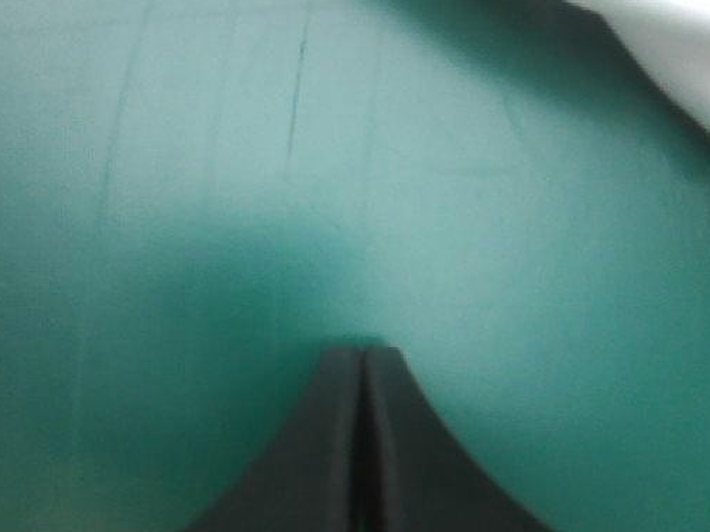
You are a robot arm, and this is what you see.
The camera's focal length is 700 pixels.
I need to know if the surface at (593, 74) is closer than 6.3 centimetres to the camera. Reply YES or NO. Answer: NO
I need to know if the surface at (103, 61) is closer than 17 centimetres to the camera. Reply YES or NO. Answer: YES
I need to know if the surface at (113, 364) is closer than 21 centimetres to the camera. Reply YES or NO. Answer: YES
I need to know if the surface at (184, 359) is closer than 27 centimetres to the camera. Reply YES or NO. Answer: YES
